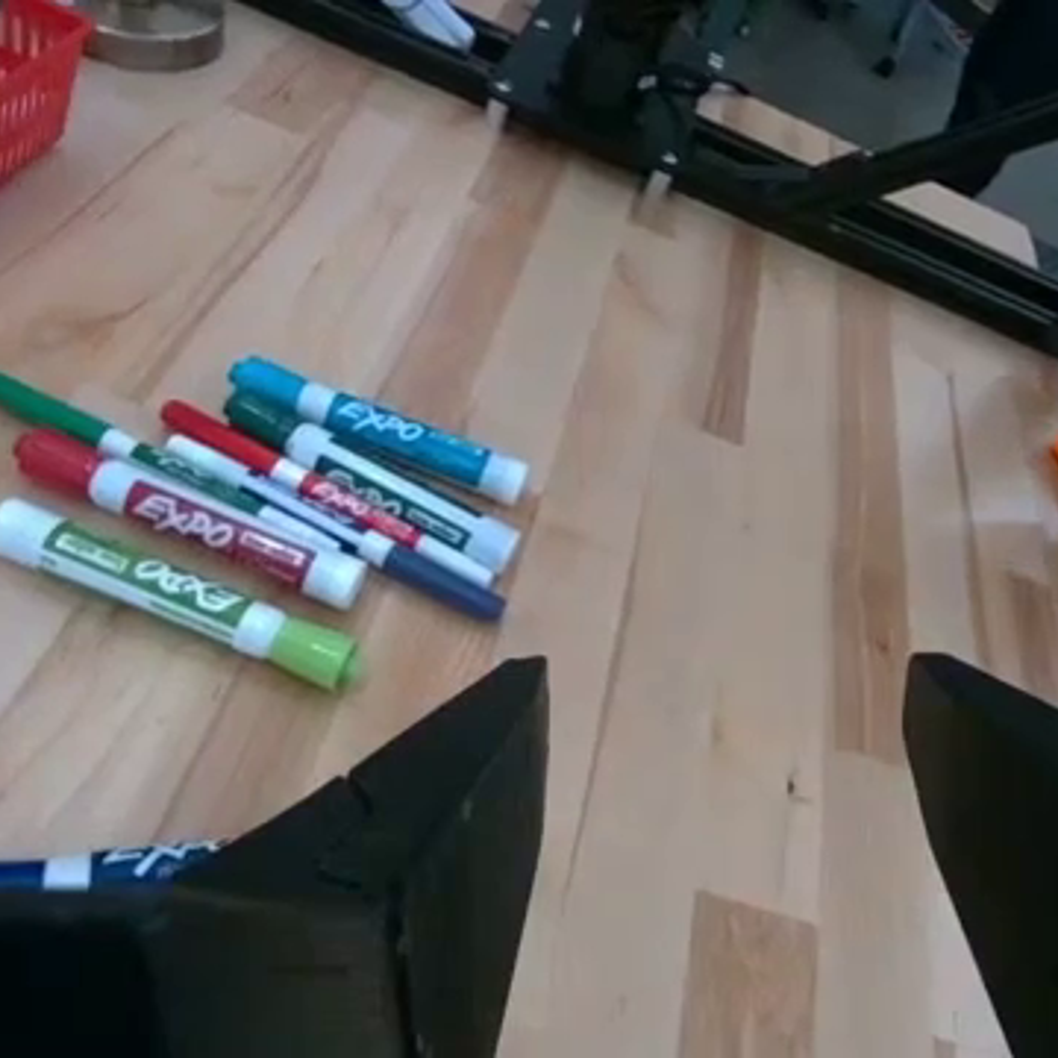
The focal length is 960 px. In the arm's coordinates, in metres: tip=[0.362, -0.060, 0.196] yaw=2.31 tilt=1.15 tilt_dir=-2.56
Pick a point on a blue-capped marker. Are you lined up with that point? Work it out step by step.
Blue-capped marker: pixel (354, 415)
Spot straight below the gripper: below the picture
Error right in the picture ≈ -0.074 m
Error up in the picture ≈ 0.230 m
Picture right, in the arm's axes = (cos(yaw), sin(yaw)) = (cos(2.31), sin(2.31)) = (-0.674, 0.739)
Picture up, in the arm's axes = (-sin(yaw), cos(yaw)) = (-0.739, -0.674)
Move = error right * picture right + error up * picture up = -0.074 * (-0.674, 0.739) + 0.230 * (-0.739, -0.674) = (-0.120, -0.210) m
Goal = tip + move = (0.362, -0.060) + (-0.120, -0.210) = (0.242, -0.270) m
Distance to move = sqrt((-0.120)^2 + (-0.210)^2) = 0.242 m
Lined up (within 0.02 m)? 0.242 >= 0.02, so no
